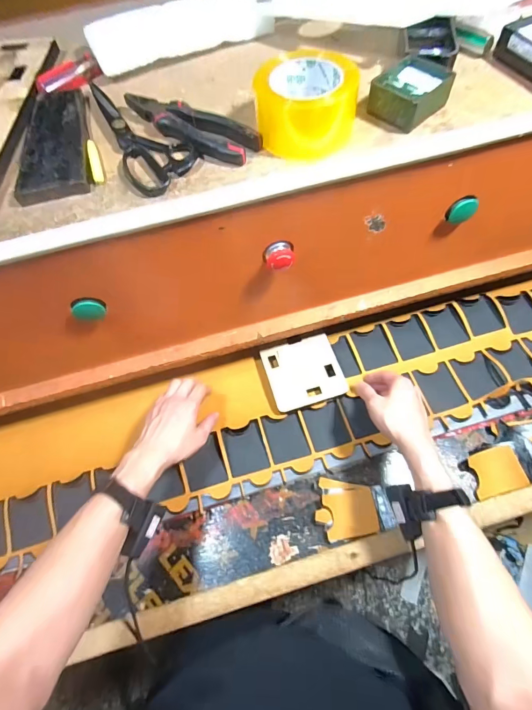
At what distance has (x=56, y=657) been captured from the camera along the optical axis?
0.33 metres

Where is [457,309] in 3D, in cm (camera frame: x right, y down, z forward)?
(37.3, -8.9, 72.2)

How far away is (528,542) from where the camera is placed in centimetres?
134.5

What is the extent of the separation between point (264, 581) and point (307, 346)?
0.38m

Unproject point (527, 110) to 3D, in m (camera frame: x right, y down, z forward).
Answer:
(0.301, -0.282, 0.428)

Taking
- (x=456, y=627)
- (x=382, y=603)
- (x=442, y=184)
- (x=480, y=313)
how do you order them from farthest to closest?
(x=382, y=603), (x=480, y=313), (x=442, y=184), (x=456, y=627)

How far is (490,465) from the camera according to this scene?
599 mm

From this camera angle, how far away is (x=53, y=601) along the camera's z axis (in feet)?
1.12

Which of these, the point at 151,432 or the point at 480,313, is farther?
the point at 480,313

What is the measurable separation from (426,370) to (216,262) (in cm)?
43.9

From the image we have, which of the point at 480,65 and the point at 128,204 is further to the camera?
the point at 480,65

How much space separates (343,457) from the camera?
0.61 m

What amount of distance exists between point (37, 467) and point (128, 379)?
0.28 m

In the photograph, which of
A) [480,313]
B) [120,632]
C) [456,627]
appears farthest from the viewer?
[480,313]

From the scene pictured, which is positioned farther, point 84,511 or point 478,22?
point 478,22

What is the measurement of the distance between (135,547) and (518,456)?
60.6cm

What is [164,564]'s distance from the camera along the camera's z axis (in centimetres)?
58.4

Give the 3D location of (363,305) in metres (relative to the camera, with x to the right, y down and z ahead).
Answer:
(0.167, -0.085, 0.633)

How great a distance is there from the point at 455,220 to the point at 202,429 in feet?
1.57

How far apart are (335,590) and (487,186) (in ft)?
4.56

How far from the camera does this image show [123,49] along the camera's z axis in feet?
1.74

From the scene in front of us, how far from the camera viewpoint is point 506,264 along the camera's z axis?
0.64m

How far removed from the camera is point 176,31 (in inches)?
21.73
